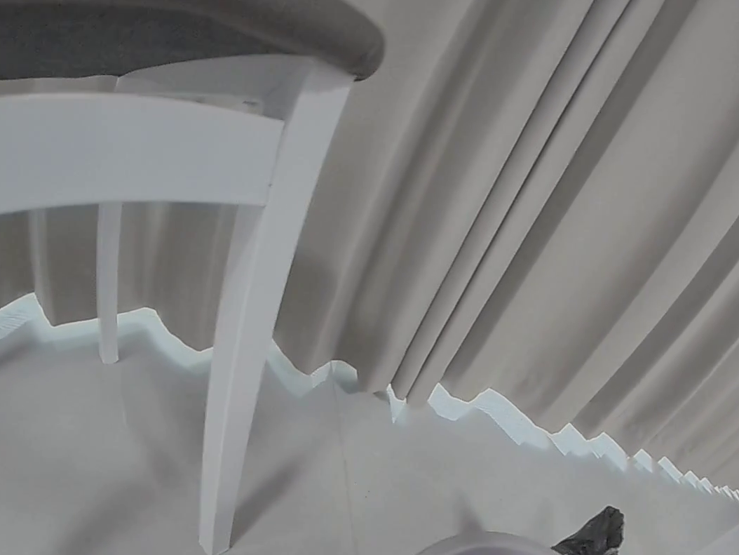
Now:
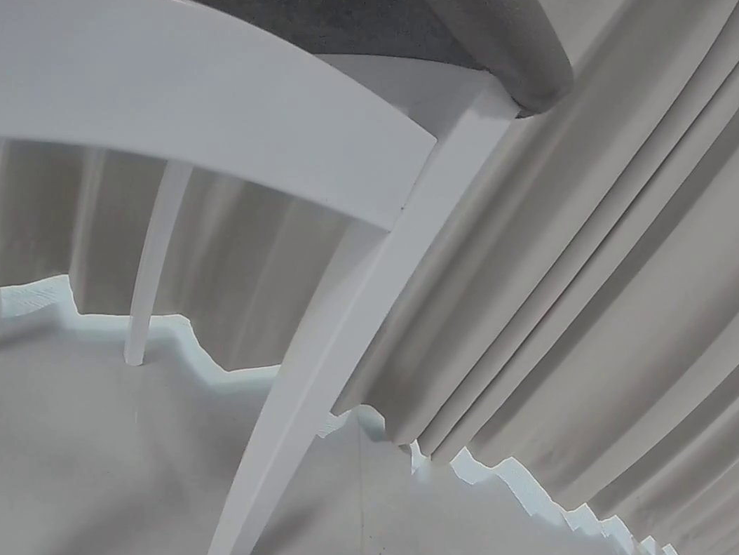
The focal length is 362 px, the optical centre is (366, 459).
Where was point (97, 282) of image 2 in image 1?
[62, 294]
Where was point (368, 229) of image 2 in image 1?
[246, 208]
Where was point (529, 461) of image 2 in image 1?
[506, 390]
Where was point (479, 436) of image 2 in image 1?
[449, 373]
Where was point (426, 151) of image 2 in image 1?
[277, 132]
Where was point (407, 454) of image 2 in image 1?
[383, 400]
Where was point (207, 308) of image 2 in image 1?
[169, 296]
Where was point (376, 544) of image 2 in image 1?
[361, 488]
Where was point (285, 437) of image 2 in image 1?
[231, 394]
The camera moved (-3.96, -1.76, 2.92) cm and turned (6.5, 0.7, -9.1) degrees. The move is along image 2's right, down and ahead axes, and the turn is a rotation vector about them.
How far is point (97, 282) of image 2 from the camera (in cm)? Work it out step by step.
In image 1: (62, 294)
Lens distortion: too large to triangulate
Depth by eye ~ 43.6 cm
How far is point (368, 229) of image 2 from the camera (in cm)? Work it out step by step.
In image 1: (246, 208)
Lens distortion: too large to triangulate
Depth by eye ~ 12.7 cm
